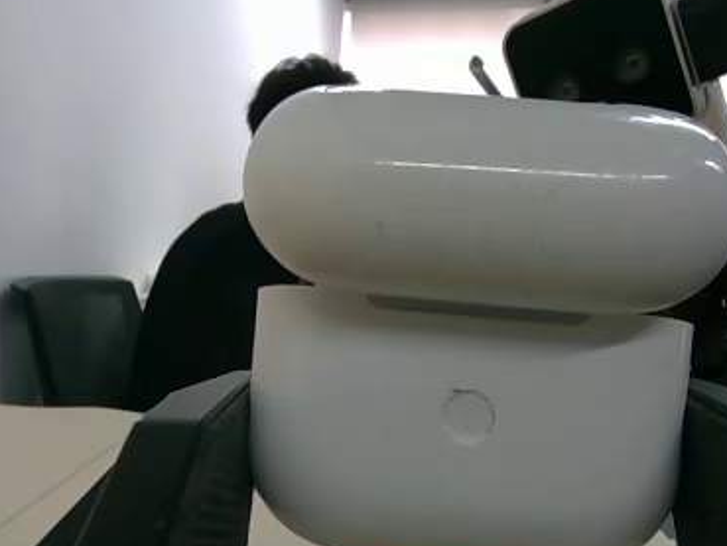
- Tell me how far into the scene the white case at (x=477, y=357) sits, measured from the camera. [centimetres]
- 8.8 centimetres from the camera.
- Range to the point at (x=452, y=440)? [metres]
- Roughly 0.086 metres from the viewpoint.
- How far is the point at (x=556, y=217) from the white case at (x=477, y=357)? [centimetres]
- Straight line: 2.0 centimetres.
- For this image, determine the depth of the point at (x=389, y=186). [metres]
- It's roughly 0.078 metres from the lens.
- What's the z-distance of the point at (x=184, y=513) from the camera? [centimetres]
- It's roughly 6.8 centimetres from the lens.
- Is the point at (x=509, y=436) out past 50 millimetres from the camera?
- yep
